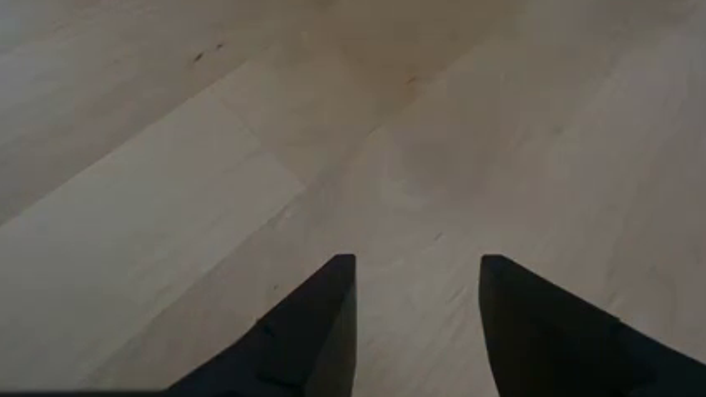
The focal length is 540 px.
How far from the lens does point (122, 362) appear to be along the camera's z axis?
12.8 cm

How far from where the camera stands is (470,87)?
183 mm

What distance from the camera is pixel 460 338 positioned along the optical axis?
0.150 meters

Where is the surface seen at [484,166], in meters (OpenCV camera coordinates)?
(0.042, -0.010, 0.172)

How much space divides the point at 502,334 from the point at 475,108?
105 millimetres

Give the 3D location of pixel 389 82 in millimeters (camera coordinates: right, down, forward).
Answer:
(12, -38, 176)

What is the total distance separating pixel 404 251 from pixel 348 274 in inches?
2.41

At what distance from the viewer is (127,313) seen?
13.2cm

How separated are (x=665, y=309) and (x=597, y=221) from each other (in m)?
0.035

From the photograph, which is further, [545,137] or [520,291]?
[545,137]

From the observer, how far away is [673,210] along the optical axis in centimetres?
18.4

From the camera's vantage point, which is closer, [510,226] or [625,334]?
[625,334]

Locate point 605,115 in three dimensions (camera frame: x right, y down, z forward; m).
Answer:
(0.093, -0.030, 0.193)

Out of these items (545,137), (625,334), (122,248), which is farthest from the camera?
(545,137)

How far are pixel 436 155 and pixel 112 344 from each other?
0.104 m

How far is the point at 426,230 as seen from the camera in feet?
0.523

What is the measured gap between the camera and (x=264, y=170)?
15.4 cm

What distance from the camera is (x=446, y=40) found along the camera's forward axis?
188 mm

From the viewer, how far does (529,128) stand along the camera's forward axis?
0.598 feet

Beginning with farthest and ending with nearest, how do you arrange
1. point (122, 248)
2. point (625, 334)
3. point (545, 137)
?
1. point (545, 137)
2. point (122, 248)
3. point (625, 334)

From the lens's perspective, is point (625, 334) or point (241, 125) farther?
point (241, 125)

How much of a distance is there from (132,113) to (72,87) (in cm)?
1.8

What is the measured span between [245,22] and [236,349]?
0.129 meters
